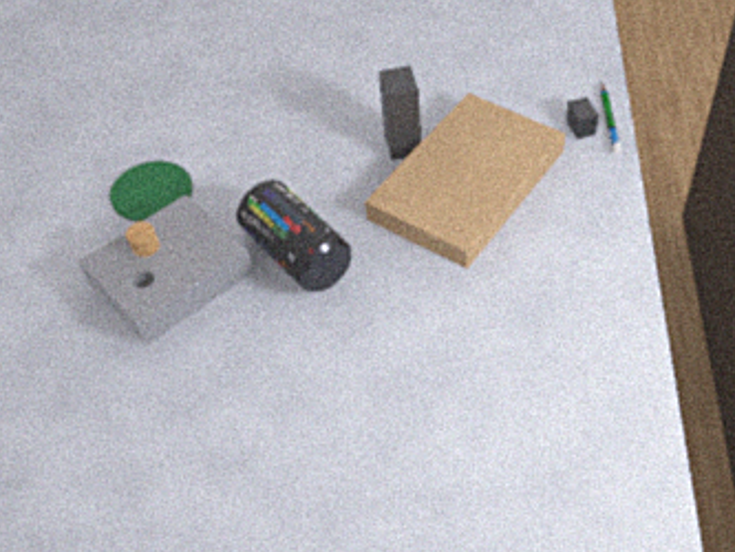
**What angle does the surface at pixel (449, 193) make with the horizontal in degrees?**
0

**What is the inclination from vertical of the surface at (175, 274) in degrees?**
90

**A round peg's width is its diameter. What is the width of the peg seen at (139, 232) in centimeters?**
3

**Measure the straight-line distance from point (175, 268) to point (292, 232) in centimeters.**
13

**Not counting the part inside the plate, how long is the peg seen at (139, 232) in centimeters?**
2

